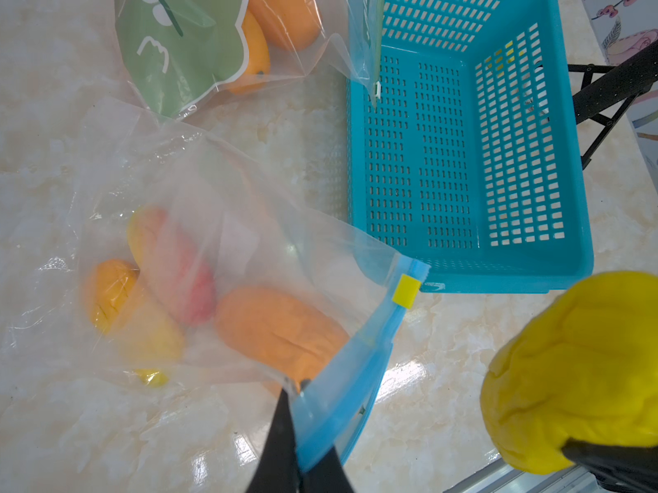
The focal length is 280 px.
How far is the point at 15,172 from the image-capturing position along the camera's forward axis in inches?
9.51

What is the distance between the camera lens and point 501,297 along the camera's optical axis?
40.6 centimetres

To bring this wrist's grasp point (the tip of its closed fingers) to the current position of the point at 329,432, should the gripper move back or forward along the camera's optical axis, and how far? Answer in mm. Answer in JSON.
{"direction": "back", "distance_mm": 23}

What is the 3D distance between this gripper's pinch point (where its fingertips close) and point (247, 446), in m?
0.25

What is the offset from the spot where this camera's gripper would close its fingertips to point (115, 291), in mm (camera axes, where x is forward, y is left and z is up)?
(138, 185, 10)

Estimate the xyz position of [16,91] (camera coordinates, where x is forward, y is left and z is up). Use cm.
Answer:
(24.8, 32.3, 15.0)

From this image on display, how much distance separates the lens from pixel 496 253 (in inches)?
15.16

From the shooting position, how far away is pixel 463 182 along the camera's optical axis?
0.40 m

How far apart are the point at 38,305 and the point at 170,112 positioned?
8.47 inches

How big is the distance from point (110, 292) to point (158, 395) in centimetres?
10.8

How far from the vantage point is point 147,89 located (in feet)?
0.71

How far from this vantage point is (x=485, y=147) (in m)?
0.41

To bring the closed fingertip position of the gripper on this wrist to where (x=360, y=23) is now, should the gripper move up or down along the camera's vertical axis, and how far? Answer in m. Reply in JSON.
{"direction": "up", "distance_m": 0.232}

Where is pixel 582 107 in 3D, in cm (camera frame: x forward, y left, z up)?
(43.7, -36.1, 18.8)

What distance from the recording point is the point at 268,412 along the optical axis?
288 millimetres

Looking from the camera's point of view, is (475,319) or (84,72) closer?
(84,72)

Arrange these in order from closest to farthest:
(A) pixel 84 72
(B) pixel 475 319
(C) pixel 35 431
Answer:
1. (C) pixel 35 431
2. (A) pixel 84 72
3. (B) pixel 475 319

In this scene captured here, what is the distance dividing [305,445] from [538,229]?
378mm

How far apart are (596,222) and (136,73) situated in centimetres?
64.1

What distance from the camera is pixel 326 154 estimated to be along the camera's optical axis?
0.35 metres

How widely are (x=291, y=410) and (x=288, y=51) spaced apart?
0.29 meters

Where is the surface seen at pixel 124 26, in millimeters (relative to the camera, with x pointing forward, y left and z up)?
(203, 166, 166)

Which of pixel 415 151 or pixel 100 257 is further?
pixel 415 151

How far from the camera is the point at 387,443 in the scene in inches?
13.13

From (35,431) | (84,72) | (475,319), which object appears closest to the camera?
(35,431)

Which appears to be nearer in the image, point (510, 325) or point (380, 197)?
point (380, 197)

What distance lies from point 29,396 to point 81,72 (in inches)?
12.21
